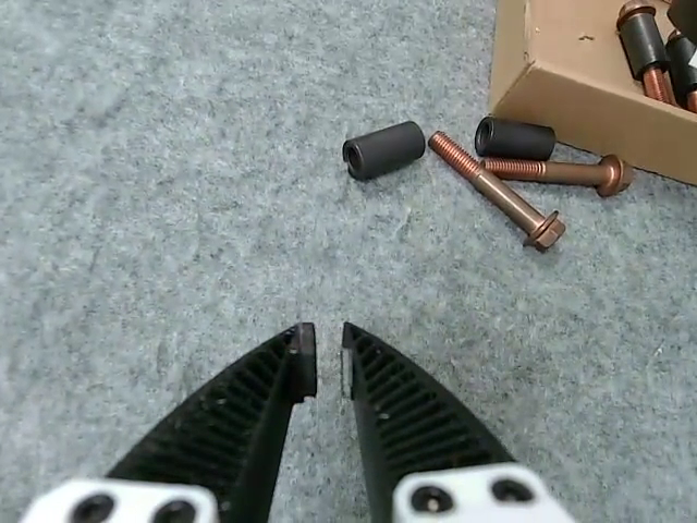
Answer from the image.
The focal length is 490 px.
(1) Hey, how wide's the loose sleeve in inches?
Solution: 0.8 inches
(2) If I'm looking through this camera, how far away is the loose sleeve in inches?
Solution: 8.8 inches
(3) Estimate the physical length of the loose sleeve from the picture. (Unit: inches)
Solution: 1.5 inches
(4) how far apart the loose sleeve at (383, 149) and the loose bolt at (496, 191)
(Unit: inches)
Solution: 2.2 inches
